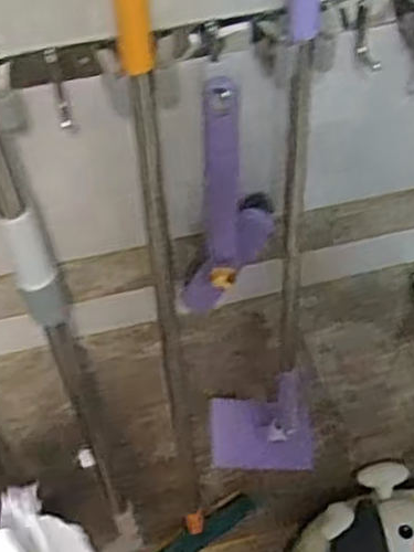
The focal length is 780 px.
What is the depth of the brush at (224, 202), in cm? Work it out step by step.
Edge pixels: (229, 77), (204, 311)
Actual span parallel to the image plane ≈ 19.4 cm
Span in pixels = √((229 - 204)² + (311 - 77)²) = 235 px
Depth = focal length · actual span / span in pixels = 780 · 19.4 / 235 = 64.4 cm
